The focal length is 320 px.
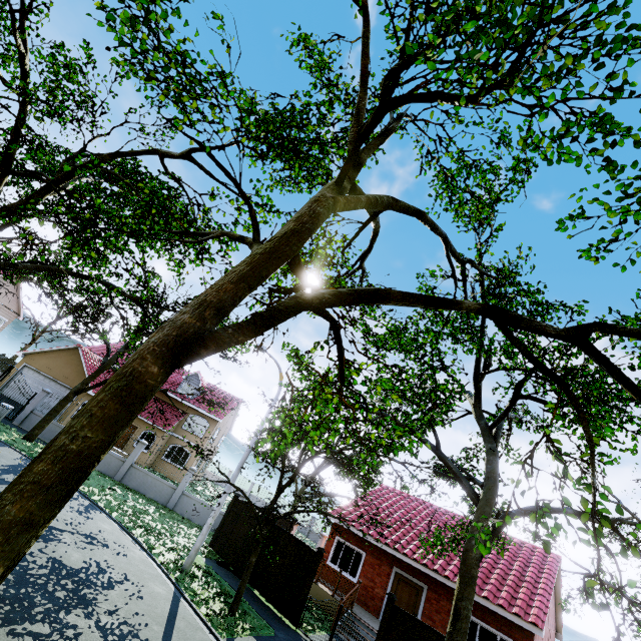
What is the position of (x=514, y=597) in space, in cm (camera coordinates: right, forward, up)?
(814, 1346, -1163)

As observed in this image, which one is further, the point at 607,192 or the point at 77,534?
the point at 77,534

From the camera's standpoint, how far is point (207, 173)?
32.2 feet

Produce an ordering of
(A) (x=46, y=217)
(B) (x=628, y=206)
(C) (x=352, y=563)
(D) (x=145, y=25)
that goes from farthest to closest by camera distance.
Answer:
(A) (x=46, y=217)
(C) (x=352, y=563)
(B) (x=628, y=206)
(D) (x=145, y=25)

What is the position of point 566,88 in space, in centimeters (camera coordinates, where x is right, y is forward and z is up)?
(324, 422, 305)

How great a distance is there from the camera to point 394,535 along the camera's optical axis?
56.3ft

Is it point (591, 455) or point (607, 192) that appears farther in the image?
point (607, 192)

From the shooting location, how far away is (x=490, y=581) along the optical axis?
14.2 m

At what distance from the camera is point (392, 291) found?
418cm

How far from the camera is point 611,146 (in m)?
4.74

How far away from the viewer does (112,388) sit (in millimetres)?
3217

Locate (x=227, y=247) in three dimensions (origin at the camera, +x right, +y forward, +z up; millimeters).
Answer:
(-3256, 11266, 2552)

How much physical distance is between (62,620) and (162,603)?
3.33m

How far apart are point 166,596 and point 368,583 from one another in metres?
10.7

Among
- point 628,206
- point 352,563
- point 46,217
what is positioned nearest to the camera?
point 628,206

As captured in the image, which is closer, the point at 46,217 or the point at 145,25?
the point at 145,25

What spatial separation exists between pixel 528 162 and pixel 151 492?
25.1 meters

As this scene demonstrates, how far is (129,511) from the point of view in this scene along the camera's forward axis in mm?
15359

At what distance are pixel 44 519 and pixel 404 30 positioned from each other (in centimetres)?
723

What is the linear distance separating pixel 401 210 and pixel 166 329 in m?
5.14

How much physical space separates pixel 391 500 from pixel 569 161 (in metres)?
21.6

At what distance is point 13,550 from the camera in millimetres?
2719

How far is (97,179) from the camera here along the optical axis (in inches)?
571
